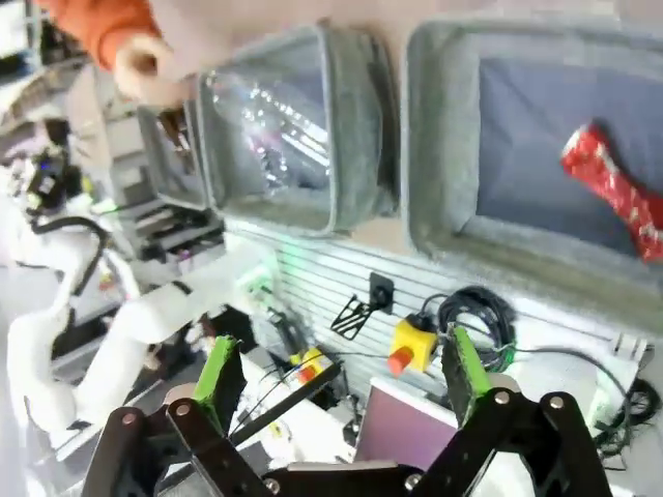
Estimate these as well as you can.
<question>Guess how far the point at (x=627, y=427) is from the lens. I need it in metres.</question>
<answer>0.421 metres.</answer>
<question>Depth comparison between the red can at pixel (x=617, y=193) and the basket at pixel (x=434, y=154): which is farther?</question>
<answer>The basket.</answer>
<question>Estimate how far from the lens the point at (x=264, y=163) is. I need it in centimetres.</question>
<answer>57.7 centimetres.</answer>
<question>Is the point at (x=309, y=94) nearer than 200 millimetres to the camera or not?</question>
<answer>No.</answer>
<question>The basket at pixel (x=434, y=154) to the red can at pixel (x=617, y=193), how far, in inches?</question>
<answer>7.2 inches.</answer>
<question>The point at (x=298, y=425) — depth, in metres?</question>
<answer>1.041 metres.</answer>
